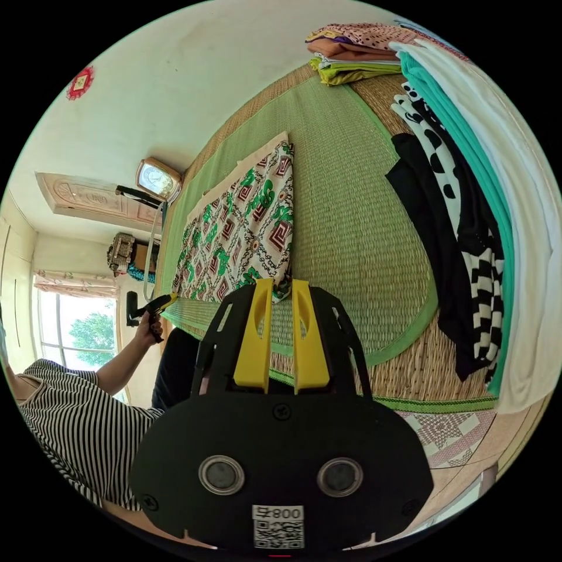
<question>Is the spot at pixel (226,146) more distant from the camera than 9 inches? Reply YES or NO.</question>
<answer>YES</answer>
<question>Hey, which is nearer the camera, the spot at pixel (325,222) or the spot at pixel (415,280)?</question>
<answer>spot at pixel (415,280)</answer>
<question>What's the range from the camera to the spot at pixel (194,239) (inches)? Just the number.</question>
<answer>18.5</answer>
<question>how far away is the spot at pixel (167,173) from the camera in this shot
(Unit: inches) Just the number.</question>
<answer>29.5</answer>
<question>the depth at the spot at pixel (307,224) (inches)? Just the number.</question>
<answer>8.0</answer>
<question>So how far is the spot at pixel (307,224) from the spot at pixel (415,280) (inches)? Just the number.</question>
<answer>5.6</answer>
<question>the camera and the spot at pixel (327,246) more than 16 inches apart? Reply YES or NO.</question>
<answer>NO</answer>
